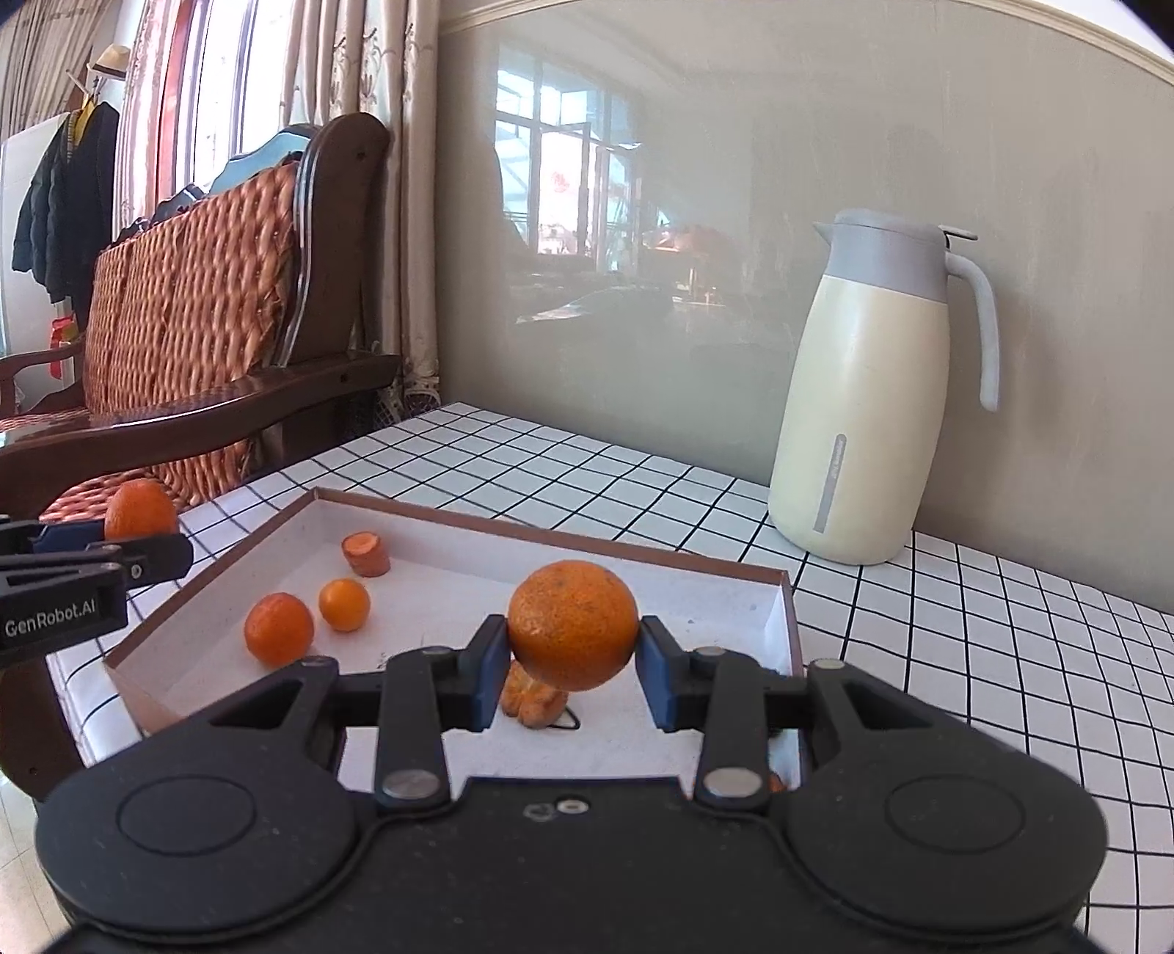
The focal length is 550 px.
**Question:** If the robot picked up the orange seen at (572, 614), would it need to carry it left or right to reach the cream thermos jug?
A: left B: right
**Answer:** B

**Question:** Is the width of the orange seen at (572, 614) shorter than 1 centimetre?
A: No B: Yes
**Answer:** A

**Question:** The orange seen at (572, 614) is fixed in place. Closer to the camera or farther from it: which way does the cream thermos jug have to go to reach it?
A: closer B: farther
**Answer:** A

